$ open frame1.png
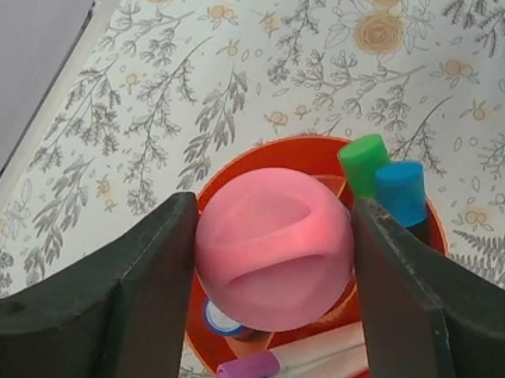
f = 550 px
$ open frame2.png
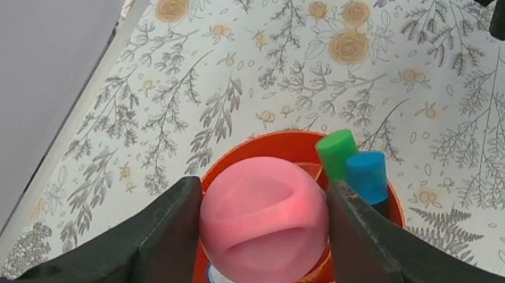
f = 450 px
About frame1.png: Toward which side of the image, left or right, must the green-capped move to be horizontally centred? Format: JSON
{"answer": "left"}
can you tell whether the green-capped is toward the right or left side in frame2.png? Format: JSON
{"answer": "right"}
